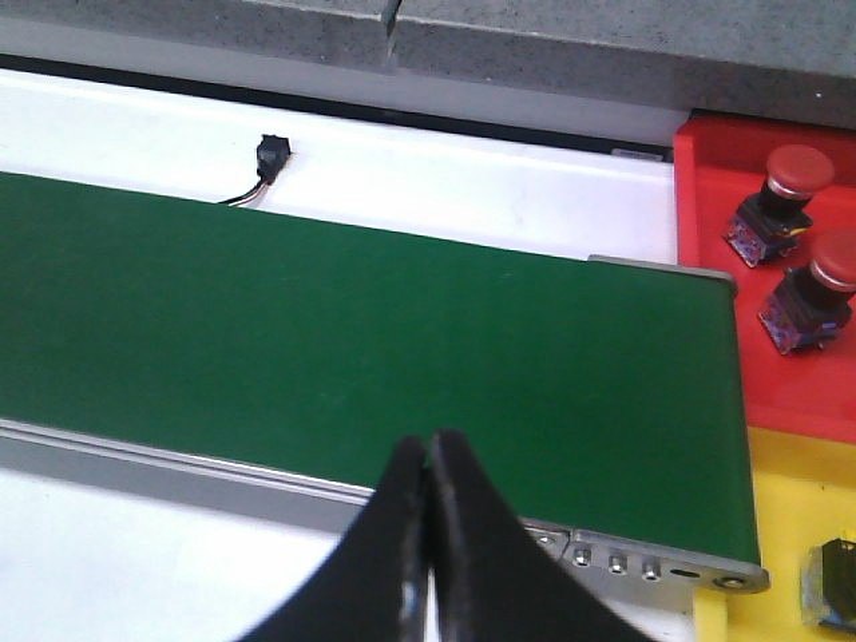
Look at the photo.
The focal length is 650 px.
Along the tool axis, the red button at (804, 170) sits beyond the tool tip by 29 centimetres.
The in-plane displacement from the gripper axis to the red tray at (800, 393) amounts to 22 centimetres right and 11 centimetres down.
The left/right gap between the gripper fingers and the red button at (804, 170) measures 22 centimetres right.
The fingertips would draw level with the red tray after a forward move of 24 centimetres.
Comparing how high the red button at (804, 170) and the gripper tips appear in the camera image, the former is higher.
